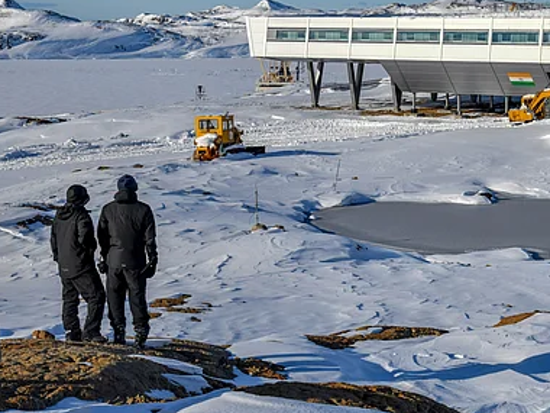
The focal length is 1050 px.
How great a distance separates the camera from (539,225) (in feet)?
88.1

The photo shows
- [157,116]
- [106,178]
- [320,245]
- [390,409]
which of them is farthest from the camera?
[157,116]

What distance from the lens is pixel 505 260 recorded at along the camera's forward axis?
2174 cm

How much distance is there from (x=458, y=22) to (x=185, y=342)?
44583mm

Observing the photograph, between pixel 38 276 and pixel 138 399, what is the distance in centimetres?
1313

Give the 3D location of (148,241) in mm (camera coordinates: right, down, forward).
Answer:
(-1261, 343, 10775)

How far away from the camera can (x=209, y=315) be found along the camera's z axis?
15438 millimetres

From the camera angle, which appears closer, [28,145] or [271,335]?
[271,335]

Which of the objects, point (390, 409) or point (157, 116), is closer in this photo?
point (390, 409)

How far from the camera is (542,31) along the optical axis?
165 ft

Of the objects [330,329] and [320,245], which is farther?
[320,245]

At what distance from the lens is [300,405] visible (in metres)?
6.68

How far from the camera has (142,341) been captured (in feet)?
35.3

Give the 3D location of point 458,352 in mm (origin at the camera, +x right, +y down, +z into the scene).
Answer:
(2071, 1658, 11842)

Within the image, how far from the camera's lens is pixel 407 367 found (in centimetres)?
1116

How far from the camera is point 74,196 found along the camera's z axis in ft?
35.2

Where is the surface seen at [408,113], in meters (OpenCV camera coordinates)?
(7.20, -4.99, 56.08)

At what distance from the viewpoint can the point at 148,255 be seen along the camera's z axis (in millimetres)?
10855

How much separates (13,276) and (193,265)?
3.38 meters

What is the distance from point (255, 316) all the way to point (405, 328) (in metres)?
2.41

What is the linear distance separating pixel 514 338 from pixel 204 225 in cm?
1335

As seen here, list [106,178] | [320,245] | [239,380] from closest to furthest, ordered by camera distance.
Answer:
[239,380], [320,245], [106,178]

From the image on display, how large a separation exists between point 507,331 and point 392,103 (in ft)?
159
